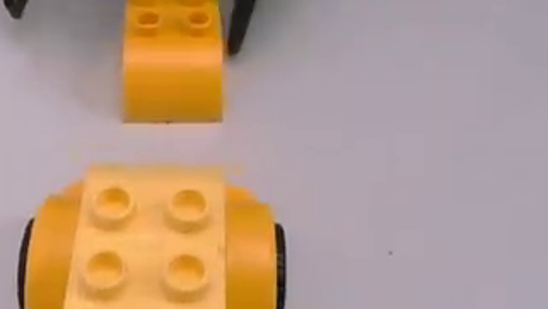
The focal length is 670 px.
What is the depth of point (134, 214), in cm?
14.5
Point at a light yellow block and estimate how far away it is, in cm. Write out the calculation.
Pixel: (149, 258)
Edges: (75, 243), (224, 243)
Size in the image = 224 - 75 = 149 px
Physical size ≈ 3.1 cm
Distance = focal length × physical size / size in the image = 670 × 3.1 / 149 = 13.9 cm
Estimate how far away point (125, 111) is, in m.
0.216
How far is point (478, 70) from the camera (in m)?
0.237
